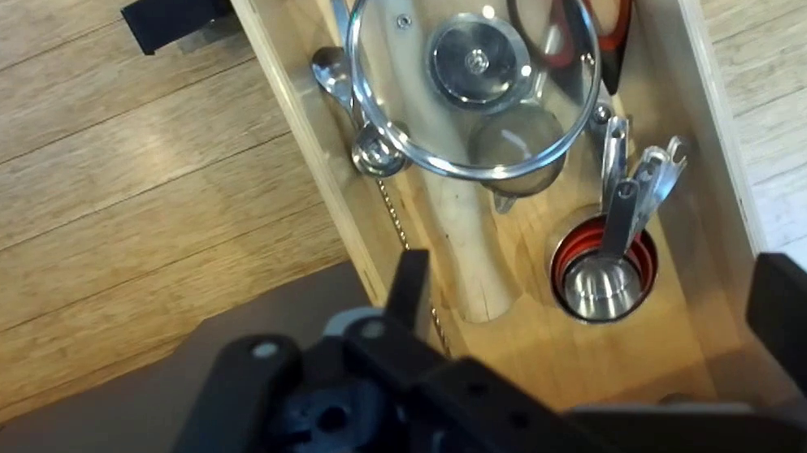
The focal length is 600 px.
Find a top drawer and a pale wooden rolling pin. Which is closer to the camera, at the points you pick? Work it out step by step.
Top drawer: at (676, 350), depth ≈ 52.4 cm
Pale wooden rolling pin: at (462, 218), depth ≈ 44.3 cm
Comparison: 44.3 < 52.4
Answer: pale wooden rolling pin
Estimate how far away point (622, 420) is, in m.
0.095
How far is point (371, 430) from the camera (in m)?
0.117
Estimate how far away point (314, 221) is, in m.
1.131
